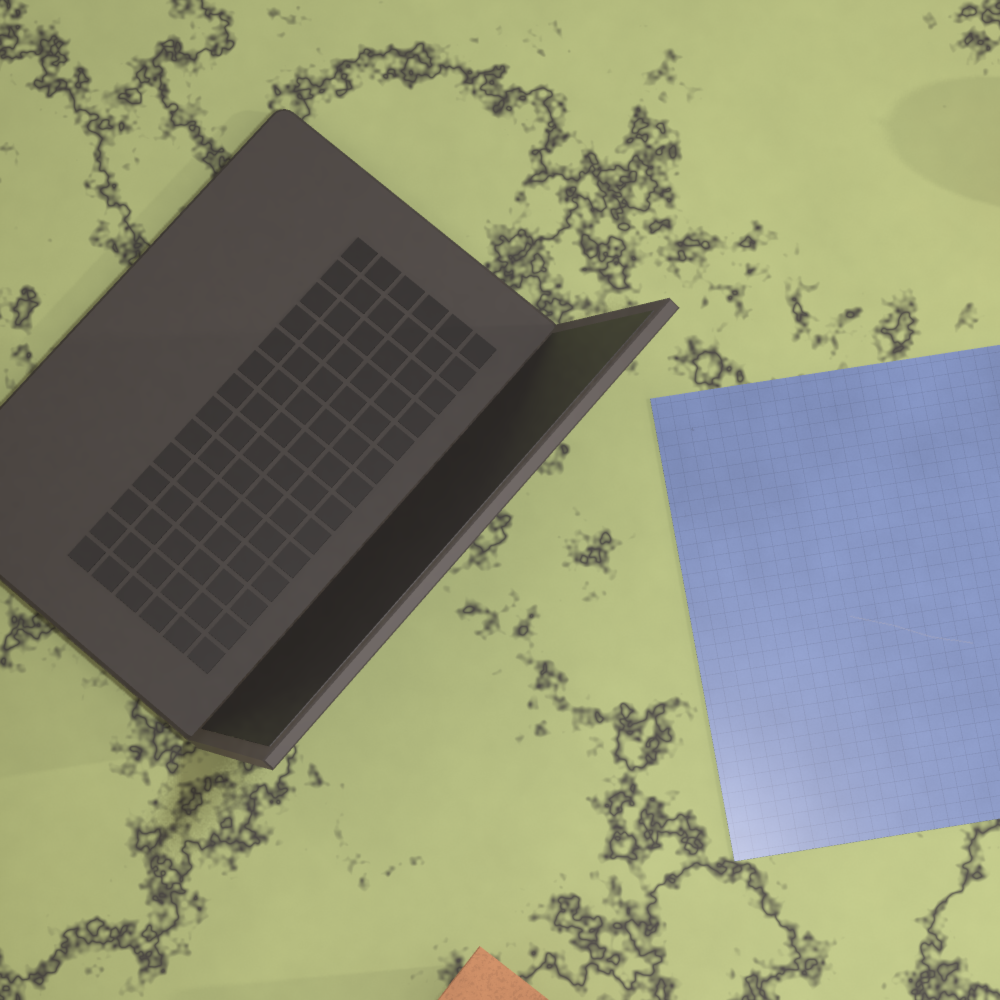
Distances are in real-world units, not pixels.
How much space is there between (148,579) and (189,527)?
0.040 metres

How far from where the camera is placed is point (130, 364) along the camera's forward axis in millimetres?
1945

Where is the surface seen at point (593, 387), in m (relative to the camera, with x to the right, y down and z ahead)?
(0.051, -0.061, 1.743)

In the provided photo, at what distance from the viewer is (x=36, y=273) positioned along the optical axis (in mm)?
1972

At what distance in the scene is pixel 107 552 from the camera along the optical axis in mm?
1914

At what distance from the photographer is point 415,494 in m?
1.900

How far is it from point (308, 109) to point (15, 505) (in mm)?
310

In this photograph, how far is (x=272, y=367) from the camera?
1.944m

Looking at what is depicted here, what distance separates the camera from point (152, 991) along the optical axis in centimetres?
185.9

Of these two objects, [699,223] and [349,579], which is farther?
[699,223]

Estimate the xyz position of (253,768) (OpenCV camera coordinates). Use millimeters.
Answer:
(-145, 158, 1893)

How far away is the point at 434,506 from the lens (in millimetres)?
1830

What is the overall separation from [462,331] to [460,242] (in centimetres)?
6.3

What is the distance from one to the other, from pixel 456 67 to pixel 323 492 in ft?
0.951

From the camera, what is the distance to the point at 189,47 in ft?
6.600
